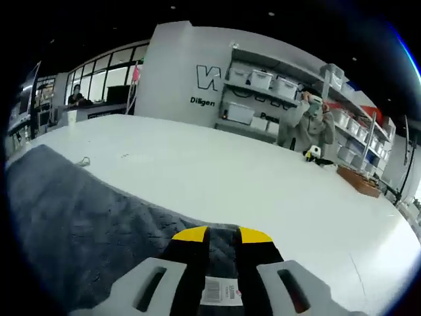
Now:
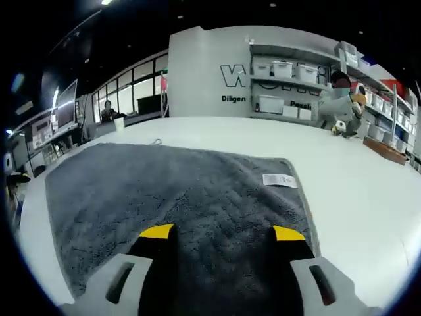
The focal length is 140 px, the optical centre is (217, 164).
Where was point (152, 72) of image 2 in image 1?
[129, 60]
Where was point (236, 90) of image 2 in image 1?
[207, 93]
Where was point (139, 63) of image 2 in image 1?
[119, 48]
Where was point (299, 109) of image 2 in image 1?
[269, 122]
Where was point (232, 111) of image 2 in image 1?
[197, 115]
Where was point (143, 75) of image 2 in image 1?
[120, 62]
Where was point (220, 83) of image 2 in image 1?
[192, 84]
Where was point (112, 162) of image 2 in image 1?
[35, 188]
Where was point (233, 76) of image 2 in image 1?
[208, 78]
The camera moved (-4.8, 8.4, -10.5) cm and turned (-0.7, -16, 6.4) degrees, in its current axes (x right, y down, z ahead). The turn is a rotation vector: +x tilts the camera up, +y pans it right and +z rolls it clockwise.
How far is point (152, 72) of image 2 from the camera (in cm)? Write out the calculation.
Same point in image 1: (129, 60)
Lens distortion: too large to triangulate
Depth by eye ≈ 307.5 cm
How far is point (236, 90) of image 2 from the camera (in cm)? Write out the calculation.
Same point in image 1: (207, 93)
Lens distortion: too large to triangulate
Depth by eye ≈ 232.9 cm
